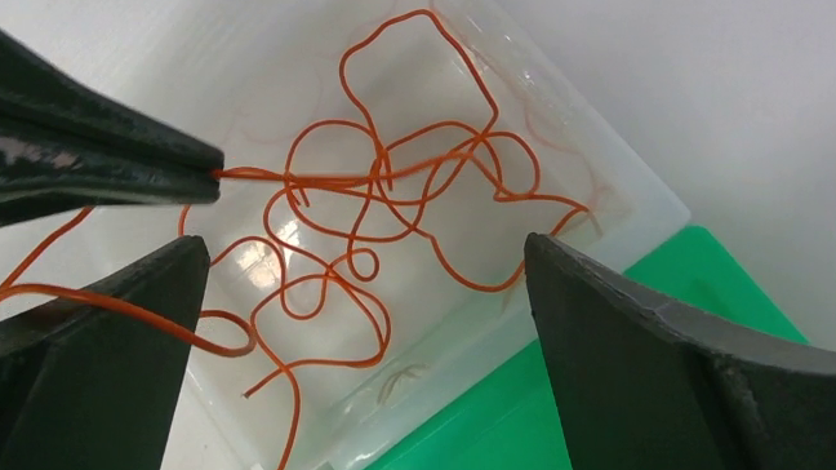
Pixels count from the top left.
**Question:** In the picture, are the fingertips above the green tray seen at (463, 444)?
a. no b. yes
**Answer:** b

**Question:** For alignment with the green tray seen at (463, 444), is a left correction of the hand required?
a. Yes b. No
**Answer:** b

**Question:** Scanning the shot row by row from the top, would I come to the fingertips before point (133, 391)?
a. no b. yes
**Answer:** b

